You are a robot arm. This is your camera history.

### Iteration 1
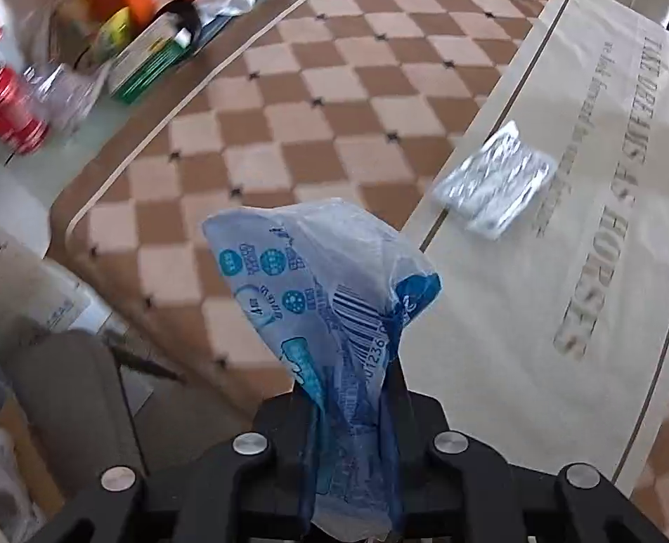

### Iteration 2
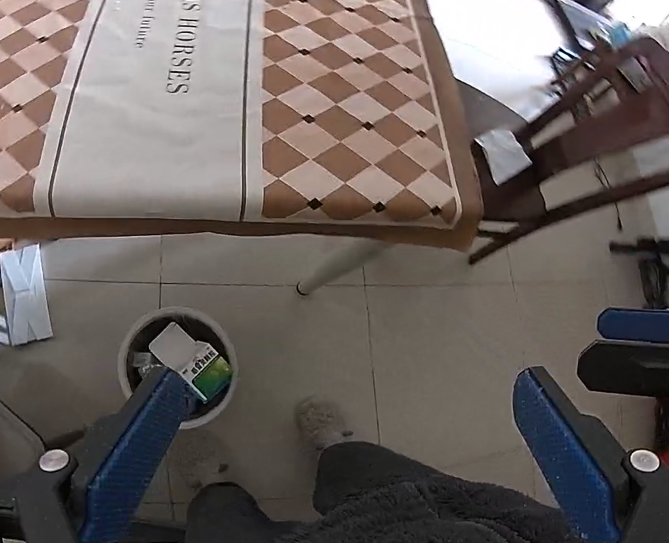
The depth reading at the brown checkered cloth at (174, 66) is 48.2 centimetres.
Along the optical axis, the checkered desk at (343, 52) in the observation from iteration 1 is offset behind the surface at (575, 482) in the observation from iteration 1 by 35.1 centimetres.
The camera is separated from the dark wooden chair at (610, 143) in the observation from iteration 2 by 87.6 centimetres.
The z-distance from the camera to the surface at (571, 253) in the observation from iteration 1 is 31.5 centimetres.
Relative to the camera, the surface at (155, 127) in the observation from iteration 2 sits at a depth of 45.4 centimetres.
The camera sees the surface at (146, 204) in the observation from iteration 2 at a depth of 43.5 centimetres.
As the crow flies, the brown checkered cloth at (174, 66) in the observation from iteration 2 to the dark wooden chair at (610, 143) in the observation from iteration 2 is 97.2 centimetres.
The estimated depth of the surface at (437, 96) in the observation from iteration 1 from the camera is 38.2 centimetres.
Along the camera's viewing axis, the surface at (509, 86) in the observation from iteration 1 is 38.4 centimetres out.
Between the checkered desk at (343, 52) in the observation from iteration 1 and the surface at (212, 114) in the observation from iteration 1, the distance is 15.1 centimetres.
